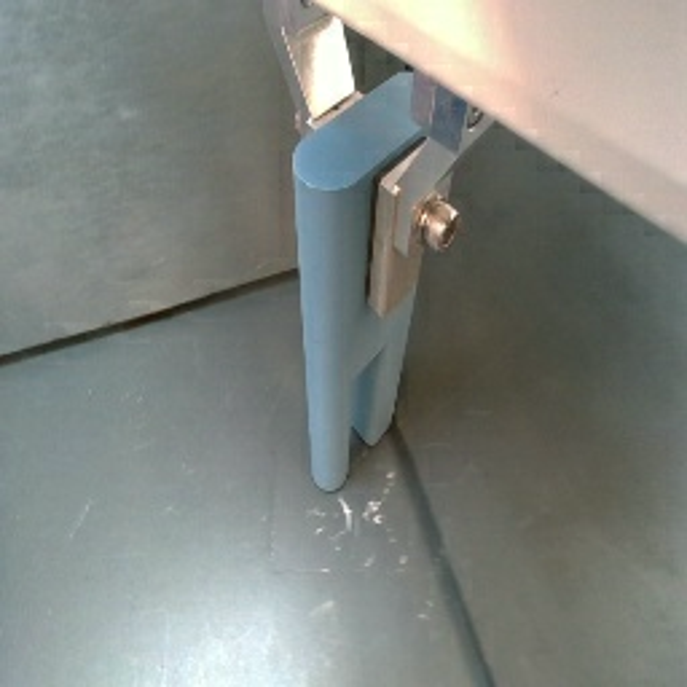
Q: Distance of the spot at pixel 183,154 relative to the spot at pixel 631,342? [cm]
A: 25.4 cm
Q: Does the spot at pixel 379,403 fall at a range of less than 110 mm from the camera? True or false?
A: false
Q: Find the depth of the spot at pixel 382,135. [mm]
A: 129 mm
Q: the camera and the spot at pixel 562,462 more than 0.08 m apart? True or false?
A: true
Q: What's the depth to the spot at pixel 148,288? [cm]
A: 27.3 cm
